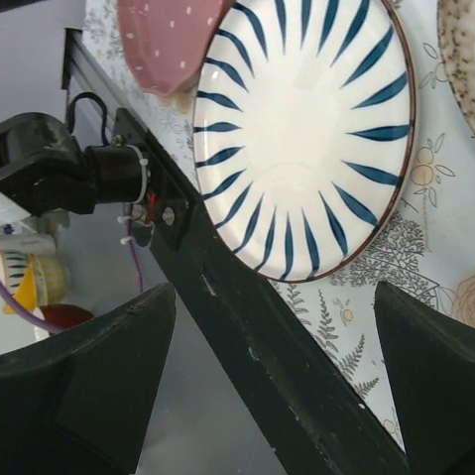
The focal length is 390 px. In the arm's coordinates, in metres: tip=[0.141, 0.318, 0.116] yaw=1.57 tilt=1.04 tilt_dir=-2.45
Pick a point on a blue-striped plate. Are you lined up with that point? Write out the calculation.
Blue-striped plate: pixel (307, 130)
Going straight down, the gripper lands at: (411, 259)
Error right in the image ≈ -0.071 m
Error up in the image ≈ 0.077 m
Image right, in the arm's axes = (cos(yaw), sin(yaw)) = (cos(1.57), sin(1.57)) = (0.001, 1.000)
Image up, in the arm's axes = (-sin(yaw), cos(yaw)) = (-1.000, 0.001)
Move = error right × image right + error up × image up = -0.071 × (0.001, 1.000) + 0.077 × (-1.000, 0.001) = (-0.077, -0.071) m
New position = tip + move = (0.141, 0.318) + (-0.077, -0.071) = (0.064, 0.247) m
Length of the move = √((-0.077)² + (-0.071)²) = 0.105 m
Lined up (within 0.02 m)? 0.105 ≥ 0.02, so no
